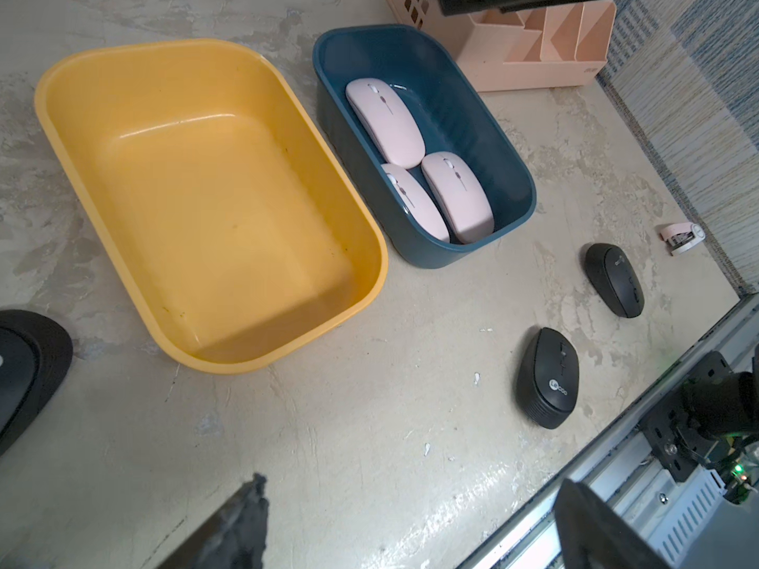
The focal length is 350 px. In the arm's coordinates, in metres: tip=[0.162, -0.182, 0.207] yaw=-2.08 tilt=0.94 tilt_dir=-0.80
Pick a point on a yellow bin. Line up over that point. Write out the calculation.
Yellow bin: pixel (244, 244)
Spot straight below the gripper: (325, 479)
Gap right in the image ≈ -0.084 m
Gap up in the image ≈ 0.167 m
Image right, in the arm's axes = (cos(yaw), sin(yaw)) = (cos(-2.08), sin(-2.08)) = (-0.487, -0.873)
Image up, in the arm's axes = (-sin(yaw), cos(yaw)) = (0.873, -0.487)
Move = gap right × image right + gap up × image up = -0.084 × (-0.487, -0.873) + 0.167 × (0.873, -0.487) = (0.187, -0.008) m
Target = tip + move = (0.162, -0.182) + (0.187, -0.008) = (0.349, -0.190) m
Length of the move = √(0.187² + (-0.008)²) = 0.187 m
Already lined up (within 0.02 m)? 0.187 ≥ 0.02, so no
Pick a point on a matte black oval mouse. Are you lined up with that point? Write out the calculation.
Matte black oval mouse: pixel (549, 366)
Spot straight below the gripper: (325, 479)
Gap right in the image ≈ 0.201 m
Gap up in the image ≈ 0.092 m
Image right, in the arm's axes = (cos(yaw), sin(yaw)) = (cos(-2.08), sin(-2.08)) = (-0.487, -0.873)
Image up, in the arm's axes = (-sin(yaw), cos(yaw)) = (0.873, -0.487)
Move = gap right × image right + gap up × image up = 0.201 × (-0.487, -0.873) + 0.092 × (0.873, -0.487) = (-0.018, -0.220) m
Target = tip + move = (0.162, -0.182) + (-0.018, -0.220) = (0.144, -0.402) m
Length of the move = √((-0.018)² + (-0.220)²) = 0.221 m
Lined up (within 0.02 m)? 0.221 ≥ 0.02, so no
